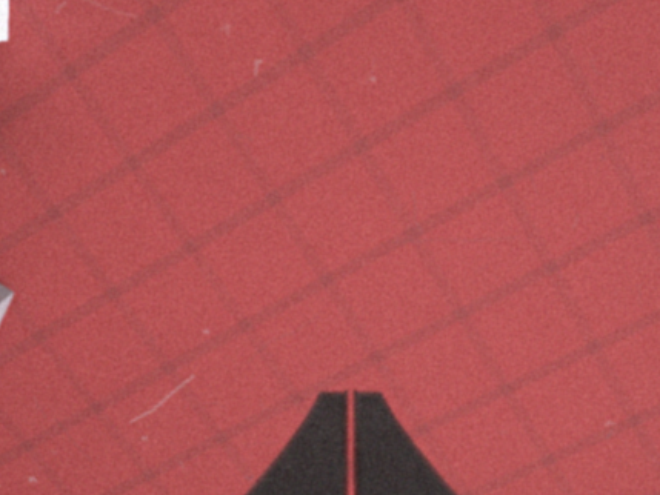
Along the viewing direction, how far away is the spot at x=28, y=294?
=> 0.190 m.
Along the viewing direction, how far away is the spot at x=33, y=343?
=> 0.194 m.
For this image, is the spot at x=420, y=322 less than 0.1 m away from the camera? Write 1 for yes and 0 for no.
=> 0
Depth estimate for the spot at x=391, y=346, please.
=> 0.188 m.
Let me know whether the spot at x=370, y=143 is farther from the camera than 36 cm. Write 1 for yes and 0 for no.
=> 0
